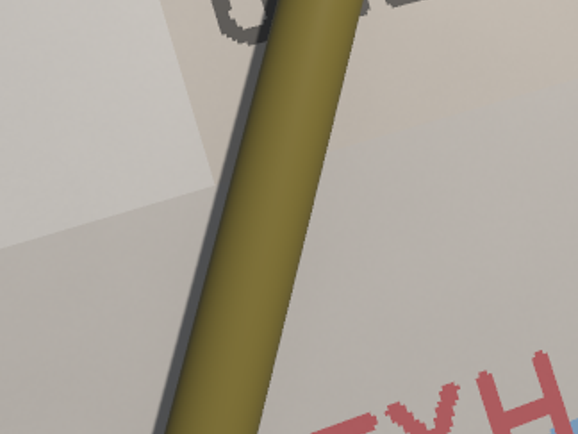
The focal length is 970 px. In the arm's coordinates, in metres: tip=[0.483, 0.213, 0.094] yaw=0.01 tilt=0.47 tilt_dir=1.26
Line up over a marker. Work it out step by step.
Marker: pixel (280, 158)
Going straight down, the gripper lands at: (287, 334)
Offset right in the image: about -0.002 m
Offset up in the image: about 0.025 m
Image right, in the arm's axes = (cos(yaw), sin(yaw)) = (cos(0.01), sin(0.01)) = (1.000, 0.010)
Image up, in the arm's axes = (-sin(yaw), cos(yaw)) = (-0.010, 1.000)
Move = offset right * image right + offset up * image up = -0.002 * (1.000, 0.010) + 0.025 * (-0.010, 1.000) = (-0.002, 0.025) m
Goal = tip + move = (0.483, 0.213) + (-0.002, 0.025) = (0.481, 0.238) m
Distance to move = sqrt((-0.002)^2 + 0.025^2) = 0.025 m
Lined up before the move (within 0.02 m)? 0.025 >= 0.02, so no
